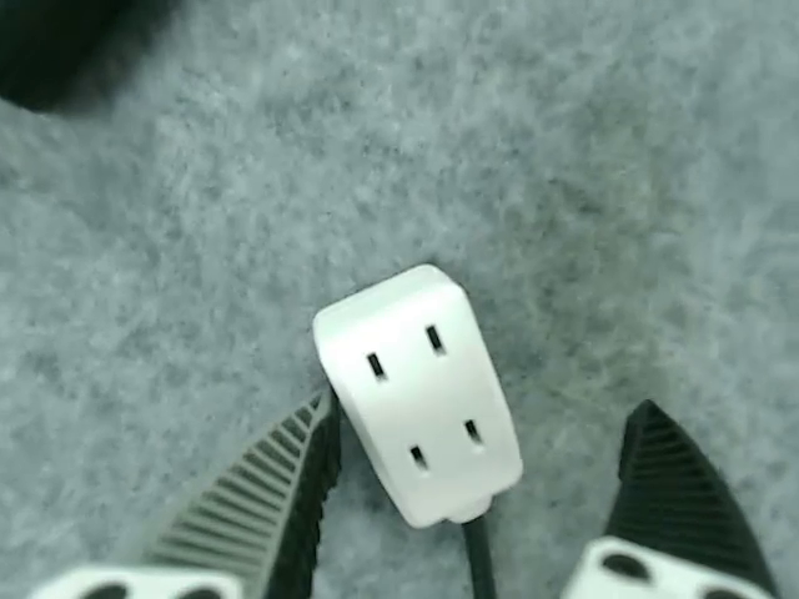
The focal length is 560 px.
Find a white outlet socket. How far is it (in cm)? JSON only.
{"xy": [417, 412], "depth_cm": 10.5}
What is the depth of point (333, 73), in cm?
11.8
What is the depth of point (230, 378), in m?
0.123
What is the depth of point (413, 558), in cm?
13.9
